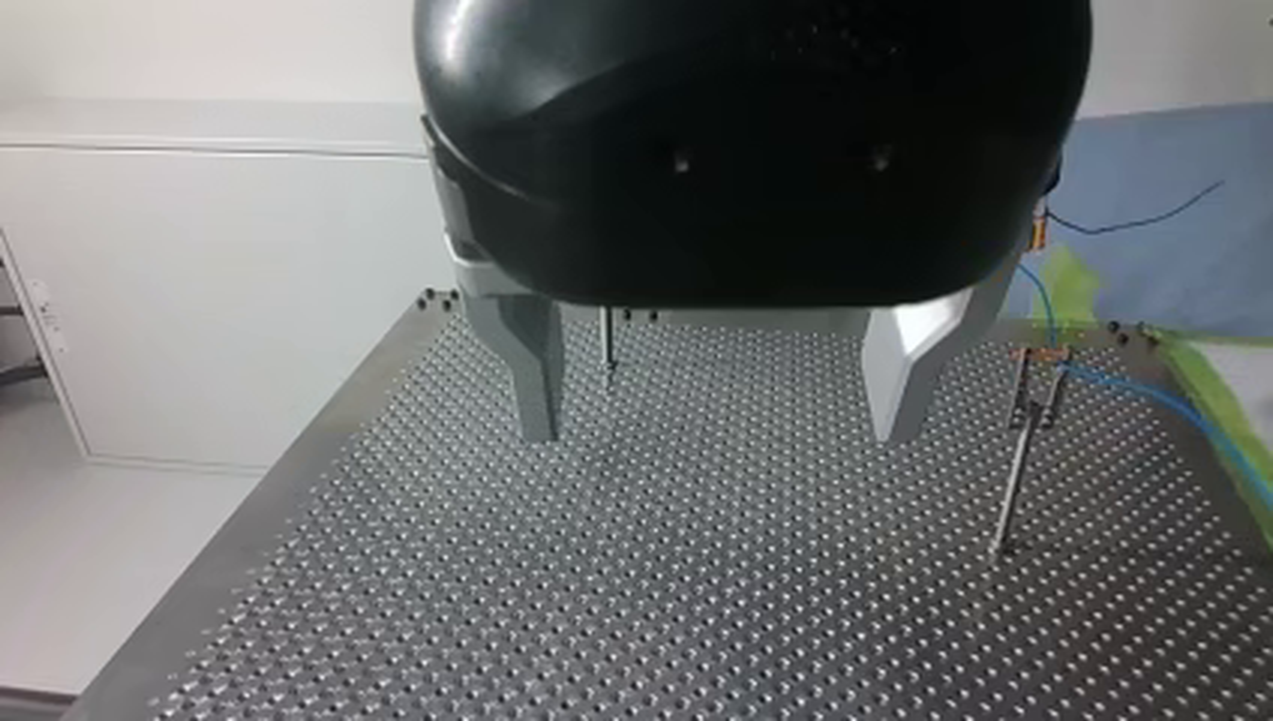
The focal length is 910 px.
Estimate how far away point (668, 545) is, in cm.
68.9
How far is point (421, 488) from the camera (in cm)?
75.1
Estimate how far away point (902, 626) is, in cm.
61.5
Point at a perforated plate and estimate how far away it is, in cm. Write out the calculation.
Pixel: (713, 563)
Edges: (280, 519), (1229, 519)
Apparent size = 1229 - 280 = 949 px
Actual size: about 73.8 cm
Depth = focal length * actual size / apparent size = 910 * 73.8 / 949 = 70.8 cm
